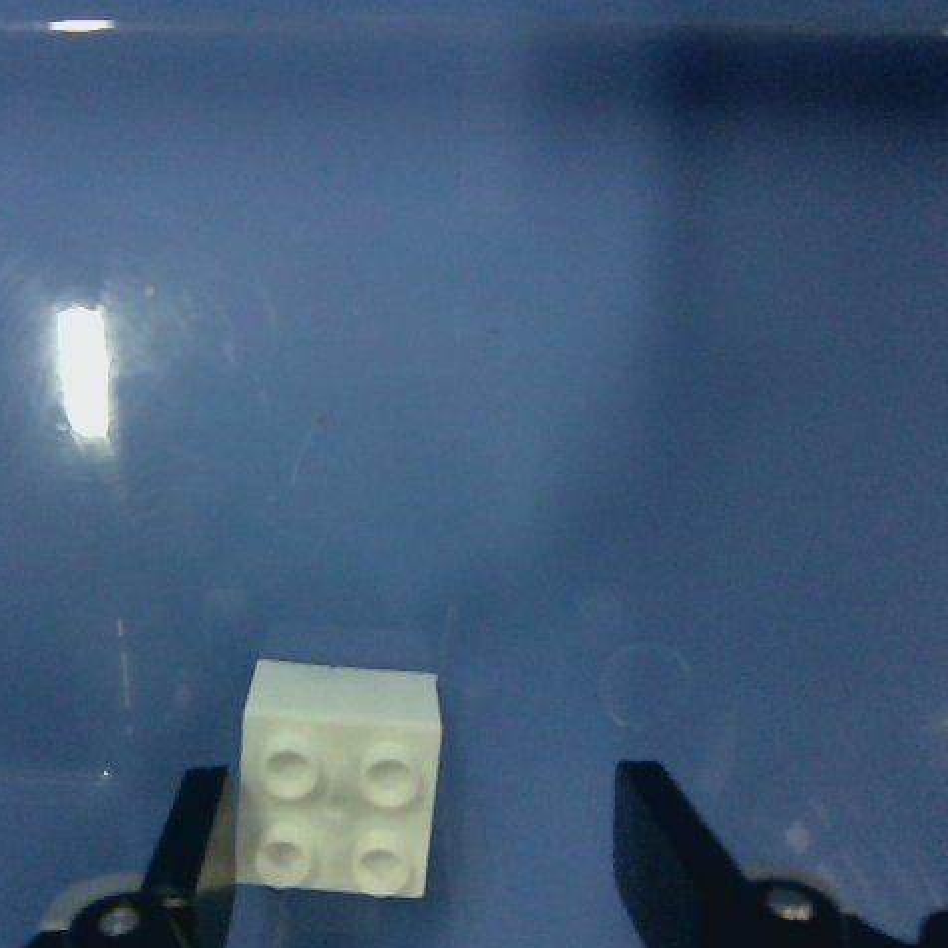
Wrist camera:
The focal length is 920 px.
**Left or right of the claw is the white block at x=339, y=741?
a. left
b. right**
a

